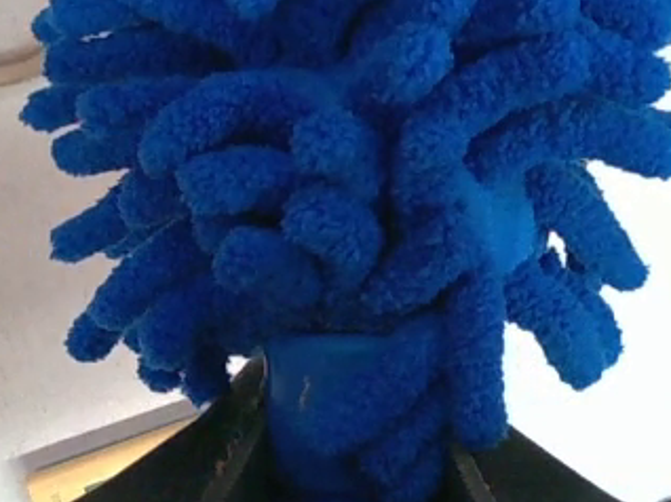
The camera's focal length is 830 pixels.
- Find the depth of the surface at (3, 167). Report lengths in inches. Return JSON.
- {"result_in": 10.9}
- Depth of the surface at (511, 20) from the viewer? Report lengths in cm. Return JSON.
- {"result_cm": 9.6}
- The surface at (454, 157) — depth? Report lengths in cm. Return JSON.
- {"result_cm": 9.7}
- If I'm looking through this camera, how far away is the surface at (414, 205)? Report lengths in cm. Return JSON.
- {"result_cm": 9.8}
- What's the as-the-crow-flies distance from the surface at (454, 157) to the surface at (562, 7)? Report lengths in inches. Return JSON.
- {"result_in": 0.8}
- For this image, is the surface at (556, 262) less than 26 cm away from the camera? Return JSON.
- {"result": true}
